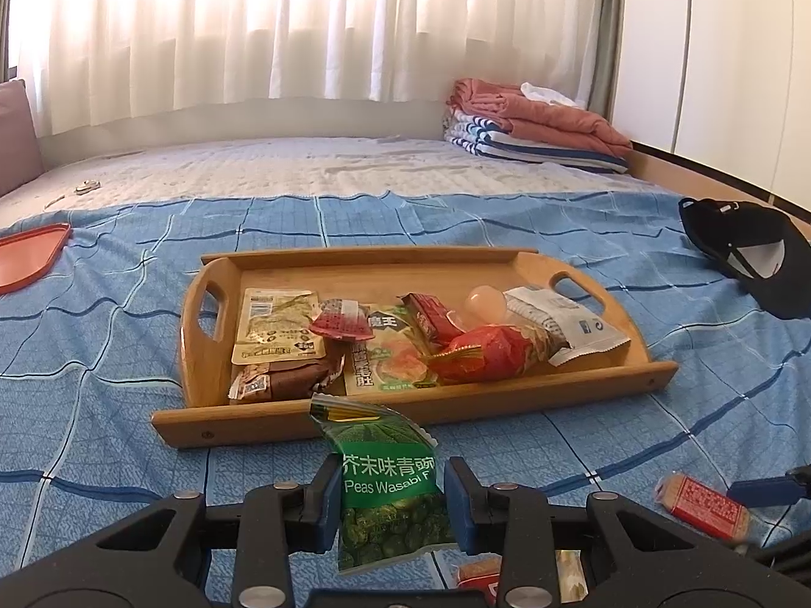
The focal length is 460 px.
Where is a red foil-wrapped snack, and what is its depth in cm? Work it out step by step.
Location: (490, 353)
Opposite edges: (485, 325), (488, 381)
Size in the image = √((488 - 485)² + (381 - 325)²) = 56 px
Physical size ≈ 3.6 cm
Distance from the camera = focal length × physical size / size in the image = 460 × 3.6 / 56 = 29.6 cm
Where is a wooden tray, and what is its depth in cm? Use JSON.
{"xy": [355, 273], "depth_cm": 45.4}
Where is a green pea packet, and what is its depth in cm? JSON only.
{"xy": [392, 509], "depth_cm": 13.9}
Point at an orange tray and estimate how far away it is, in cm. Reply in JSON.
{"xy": [23, 262], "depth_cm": 46.4}
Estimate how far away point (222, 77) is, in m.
1.251
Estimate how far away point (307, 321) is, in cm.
34.6
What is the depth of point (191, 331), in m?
0.285
